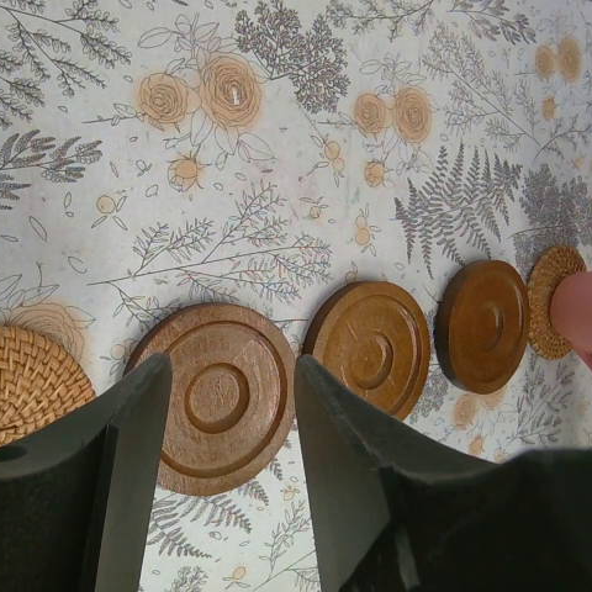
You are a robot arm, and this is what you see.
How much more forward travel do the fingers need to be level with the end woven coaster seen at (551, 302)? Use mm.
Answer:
193 mm
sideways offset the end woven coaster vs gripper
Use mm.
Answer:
285 mm to the right
